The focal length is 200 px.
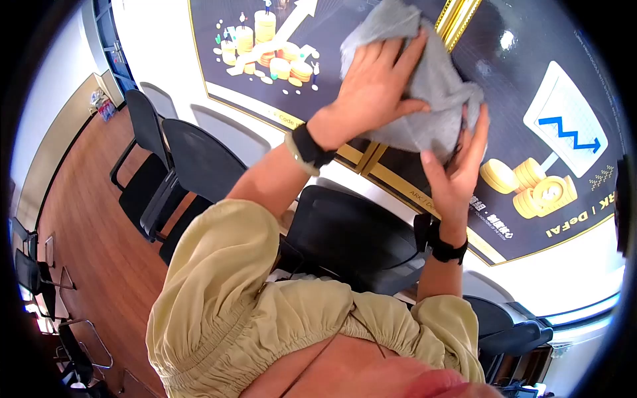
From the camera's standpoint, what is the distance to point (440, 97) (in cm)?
17.5

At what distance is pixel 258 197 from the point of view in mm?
268

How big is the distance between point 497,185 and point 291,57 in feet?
1.368

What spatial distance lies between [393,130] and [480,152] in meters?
0.138

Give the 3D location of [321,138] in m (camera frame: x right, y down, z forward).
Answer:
(0.003, -0.083, 0.241)

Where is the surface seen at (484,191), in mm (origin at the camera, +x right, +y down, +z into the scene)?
(304, -27, 285)

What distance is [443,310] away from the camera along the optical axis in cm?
25.0

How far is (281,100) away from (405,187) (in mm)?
322

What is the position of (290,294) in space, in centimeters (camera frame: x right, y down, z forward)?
(-3.5, 10.5, 22.6)

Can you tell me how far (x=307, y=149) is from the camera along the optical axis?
243mm

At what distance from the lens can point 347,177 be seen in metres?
0.570

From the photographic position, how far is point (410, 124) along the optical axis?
25.1 centimetres

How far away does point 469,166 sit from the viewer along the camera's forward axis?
0.184m

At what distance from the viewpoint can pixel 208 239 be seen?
22.7cm

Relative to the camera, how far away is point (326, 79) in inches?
11.33
